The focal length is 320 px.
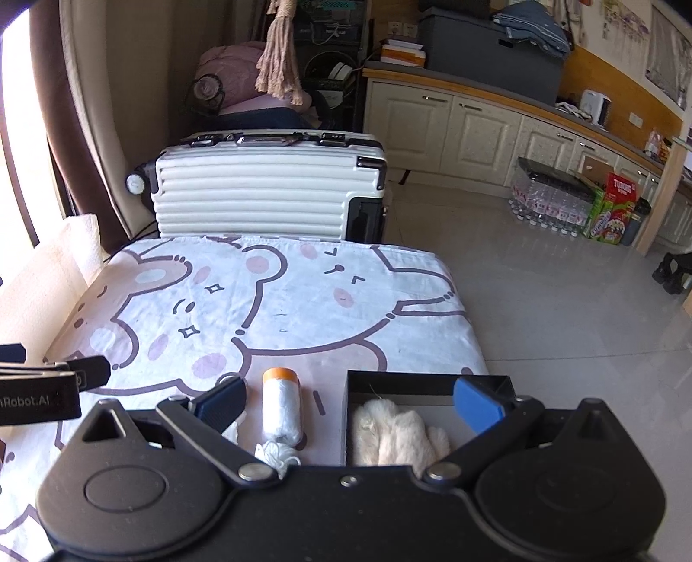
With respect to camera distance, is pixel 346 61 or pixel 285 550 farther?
pixel 346 61

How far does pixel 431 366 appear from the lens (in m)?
0.442

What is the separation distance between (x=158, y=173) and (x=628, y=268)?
6.050 ft

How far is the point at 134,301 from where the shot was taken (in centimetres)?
48.2

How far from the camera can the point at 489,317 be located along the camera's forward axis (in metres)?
0.791

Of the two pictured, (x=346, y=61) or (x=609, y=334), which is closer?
(x=609, y=334)

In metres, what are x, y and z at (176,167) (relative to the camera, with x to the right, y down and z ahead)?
(-0.345, -0.258, 0.523)

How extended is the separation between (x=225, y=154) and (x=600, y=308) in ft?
3.907

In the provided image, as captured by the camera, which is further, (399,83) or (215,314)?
(399,83)

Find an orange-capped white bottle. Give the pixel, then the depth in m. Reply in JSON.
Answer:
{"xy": [281, 407], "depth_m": 0.335}

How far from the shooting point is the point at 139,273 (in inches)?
21.19

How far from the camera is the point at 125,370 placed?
1.231 feet

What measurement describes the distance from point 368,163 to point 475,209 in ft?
3.015

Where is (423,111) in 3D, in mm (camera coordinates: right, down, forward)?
(301, -809, 1187)

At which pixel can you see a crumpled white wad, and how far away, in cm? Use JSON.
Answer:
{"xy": [275, 454], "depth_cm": 28.6}

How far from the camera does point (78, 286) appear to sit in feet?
1.574

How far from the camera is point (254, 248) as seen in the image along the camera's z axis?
1.985 ft

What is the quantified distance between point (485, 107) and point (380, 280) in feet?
3.708

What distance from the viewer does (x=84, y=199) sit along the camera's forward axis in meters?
0.484

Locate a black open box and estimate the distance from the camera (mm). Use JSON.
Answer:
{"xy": [426, 383], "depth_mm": 360}
